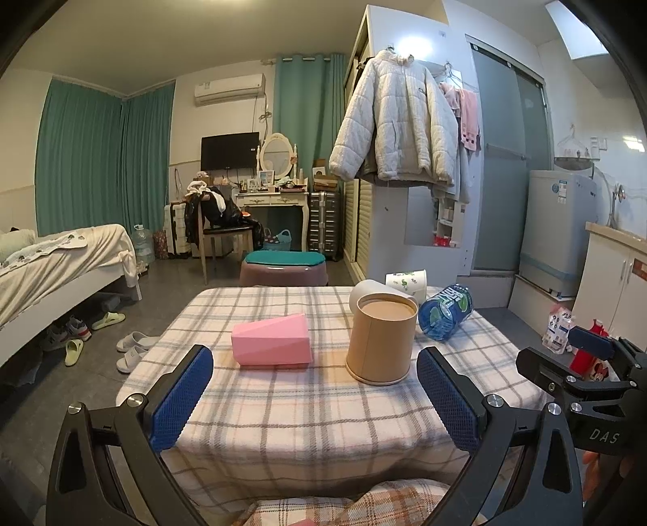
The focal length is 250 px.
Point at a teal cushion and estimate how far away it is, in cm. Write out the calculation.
Pixel: (284, 257)
Edges: (246, 256), (324, 259)
Span in the image = sqrt((324 - 246)^2 + (259 - 256)^2) = 78 px
Actual span: about 31.5 cm
Distance from the camera = focal length * actual span / span in the image = 250 * 31.5 / 78 = 101.0 cm
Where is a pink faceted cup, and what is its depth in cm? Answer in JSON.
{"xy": [273, 341], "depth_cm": 28.3}
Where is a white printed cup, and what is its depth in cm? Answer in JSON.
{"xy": [407, 283], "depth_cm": 45.5}
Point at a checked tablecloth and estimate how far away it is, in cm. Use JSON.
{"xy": [307, 409], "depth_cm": 23.7}
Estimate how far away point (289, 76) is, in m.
2.235
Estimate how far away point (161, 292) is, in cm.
171.3
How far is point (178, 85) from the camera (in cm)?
223.5
